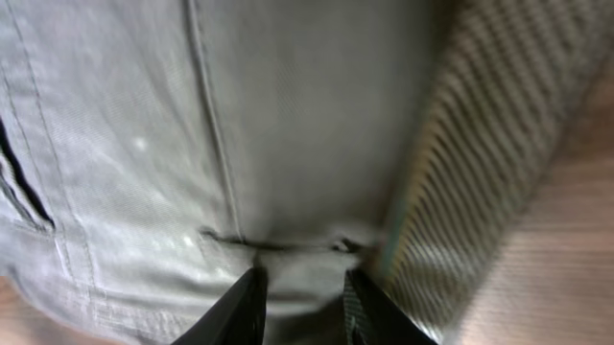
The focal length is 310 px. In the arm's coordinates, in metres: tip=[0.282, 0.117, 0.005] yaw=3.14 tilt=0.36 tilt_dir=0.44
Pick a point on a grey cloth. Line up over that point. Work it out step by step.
Grey cloth: pixel (207, 115)
Going straight down, the gripper lands at: (317, 251)
Offset right in the image ≈ -0.038 m
Offset up in the image ≈ 0.043 m
Image right, in the arm's axes = (cos(yaw), sin(yaw)) = (cos(3.14), sin(3.14)) = (-1.000, 0.002)
Image up, in the arm's axes = (-sin(yaw), cos(yaw)) = (-0.002, -1.000)
Move = offset right × image right + offset up × image up = -0.038 × (-1.000, 0.002) + 0.043 × (-0.002, -1.000) = (0.038, -0.043) m
New position = tip + move = (0.282, 0.117) + (0.038, -0.043) = (0.320, 0.074) m
Distance to move = √(0.038² + (-0.043)²) = 0.057 m
Already lined up (within 0.02 m)? 0.057 ≥ 0.02, so no
